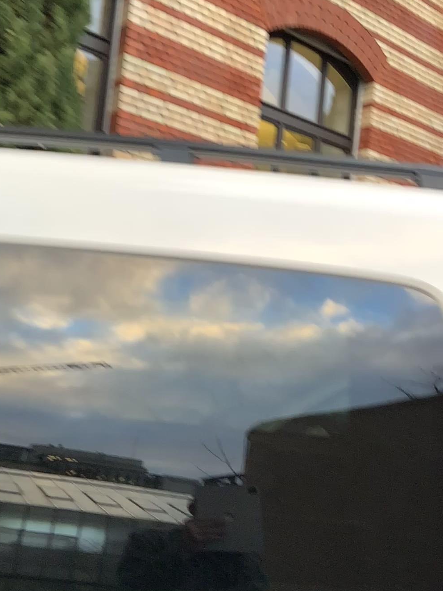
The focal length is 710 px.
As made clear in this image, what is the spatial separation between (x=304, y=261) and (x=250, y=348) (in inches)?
6.3

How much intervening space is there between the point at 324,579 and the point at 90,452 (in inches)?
13.6

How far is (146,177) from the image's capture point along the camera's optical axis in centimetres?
112

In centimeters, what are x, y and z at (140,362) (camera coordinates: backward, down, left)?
(-98, 9, 11)

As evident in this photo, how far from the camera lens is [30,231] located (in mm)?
1071

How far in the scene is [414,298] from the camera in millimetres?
1051

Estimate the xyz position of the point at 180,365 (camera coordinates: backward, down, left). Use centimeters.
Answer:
(-98, 10, 6)

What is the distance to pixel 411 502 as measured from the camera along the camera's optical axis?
948 millimetres

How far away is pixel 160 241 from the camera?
41.9 inches

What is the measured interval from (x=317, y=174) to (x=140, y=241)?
0.33 metres

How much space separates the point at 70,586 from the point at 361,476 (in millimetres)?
413

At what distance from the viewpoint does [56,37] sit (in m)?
3.60

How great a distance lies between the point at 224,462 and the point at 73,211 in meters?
0.44

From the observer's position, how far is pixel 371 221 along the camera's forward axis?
3.50ft

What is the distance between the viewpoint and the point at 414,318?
3.38 feet

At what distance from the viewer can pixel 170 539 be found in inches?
36.8

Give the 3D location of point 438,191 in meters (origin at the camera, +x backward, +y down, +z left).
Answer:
(-1.11, -0.16, -0.34)

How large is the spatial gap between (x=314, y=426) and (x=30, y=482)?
0.38 m
